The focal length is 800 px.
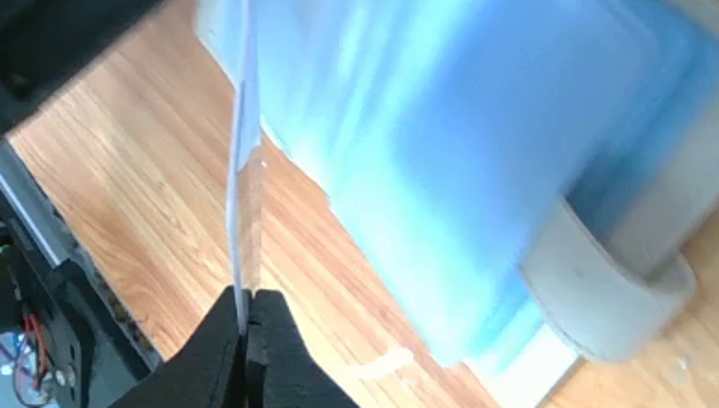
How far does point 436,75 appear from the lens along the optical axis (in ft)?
0.56

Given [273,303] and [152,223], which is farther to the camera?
[152,223]

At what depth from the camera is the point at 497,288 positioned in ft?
0.56

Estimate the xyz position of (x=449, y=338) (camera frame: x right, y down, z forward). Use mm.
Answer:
(20, 31, 189)

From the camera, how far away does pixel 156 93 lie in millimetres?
302

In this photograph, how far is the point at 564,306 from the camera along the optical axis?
15.3 cm

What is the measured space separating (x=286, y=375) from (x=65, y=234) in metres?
0.37

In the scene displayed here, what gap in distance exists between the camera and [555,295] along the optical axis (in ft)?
0.51

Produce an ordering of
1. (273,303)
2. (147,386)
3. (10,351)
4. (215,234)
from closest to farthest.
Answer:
(147,386) → (273,303) → (215,234) → (10,351)

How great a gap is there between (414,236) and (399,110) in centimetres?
3.0

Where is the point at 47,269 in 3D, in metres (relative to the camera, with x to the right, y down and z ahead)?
(-0.183, 0.039, 0.451)

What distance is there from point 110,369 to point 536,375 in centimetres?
29.2

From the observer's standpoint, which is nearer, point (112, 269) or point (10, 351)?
point (112, 269)

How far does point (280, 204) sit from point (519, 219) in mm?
109

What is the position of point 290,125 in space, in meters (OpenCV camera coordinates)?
(-0.020, -0.022, 0.220)

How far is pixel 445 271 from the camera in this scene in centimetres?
18.3

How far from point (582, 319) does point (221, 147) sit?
15.7cm

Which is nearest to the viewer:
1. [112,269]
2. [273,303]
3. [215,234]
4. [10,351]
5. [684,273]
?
[273,303]

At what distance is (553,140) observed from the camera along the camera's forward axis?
0.15 meters

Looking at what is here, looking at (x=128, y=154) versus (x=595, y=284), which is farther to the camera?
(x=128, y=154)

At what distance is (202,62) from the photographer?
0.884 ft

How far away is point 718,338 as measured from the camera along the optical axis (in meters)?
0.15

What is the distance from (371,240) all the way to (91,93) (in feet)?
0.66
